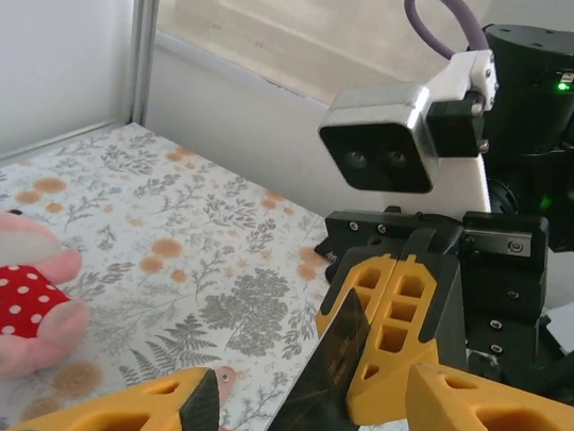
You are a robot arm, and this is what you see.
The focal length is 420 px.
The vector from the surface at x=245, y=188 to the surface at x=570, y=27 has a length of 56.0 centimeters.
The z-distance from the camera to the surface at x=245, y=188 is 76.9 centimeters.
The scene depth at the surface at x=222, y=424 is 40.1 centimeters.
The straight-line distance between the surface at x=307, y=141 and the surface at x=222, y=424 is 56.3 centimeters.
Of the surface at x=570, y=27 and the surface at x=307, y=141, the one with the larger depth is the surface at x=307, y=141.
Measured from the camera, the surface at x=138, y=222 is 60.7 centimeters away.
Along the camera's viewing axis, the surface at x=148, y=176 is 71.2 centimeters out.
